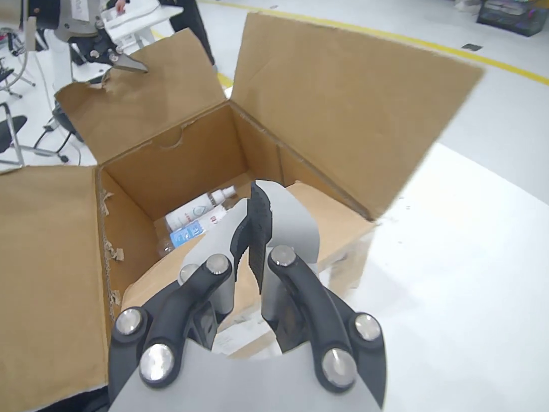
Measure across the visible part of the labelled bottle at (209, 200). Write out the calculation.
Real span ≈ 13.4 cm
Endpoints: (167, 225), (234, 187)
Apparent span = √((234 − 167)² + (225 − 187)²) = 77 px
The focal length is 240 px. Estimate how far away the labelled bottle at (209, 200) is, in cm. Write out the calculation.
Distance = focal length × real span / apparent span = 240 × 13.4 / 77 = 41.8 cm
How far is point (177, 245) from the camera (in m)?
0.353
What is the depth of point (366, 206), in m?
0.207
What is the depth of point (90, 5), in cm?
27.1
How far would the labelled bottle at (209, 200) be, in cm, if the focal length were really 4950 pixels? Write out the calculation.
Distance = focal length × real span / apparent span = 4950 × 13.4 / 77 = 861.4 cm
